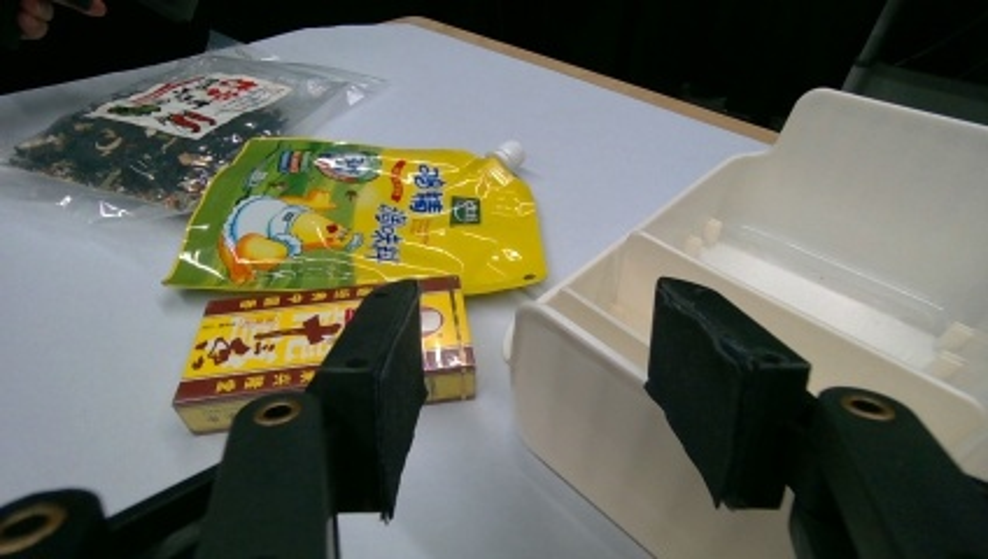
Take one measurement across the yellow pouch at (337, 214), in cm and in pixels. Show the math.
Real size ~ 20.1 cm
Edges: (193, 212), (536, 219)
Size in the image = sqrt((536 - 193)**2 + (219 - 212)**2) = 343 px
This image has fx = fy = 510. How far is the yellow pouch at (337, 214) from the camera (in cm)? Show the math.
Depth = focal length * real size / size in the image = 510 * 20.1 / 343 = 29.9 cm
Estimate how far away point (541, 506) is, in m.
0.19
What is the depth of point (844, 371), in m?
0.18
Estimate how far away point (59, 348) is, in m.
0.24
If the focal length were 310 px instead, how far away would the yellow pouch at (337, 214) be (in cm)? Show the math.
Depth = focal length * real size / size in the image = 310 * 20.1 / 343 = 18.2 cm
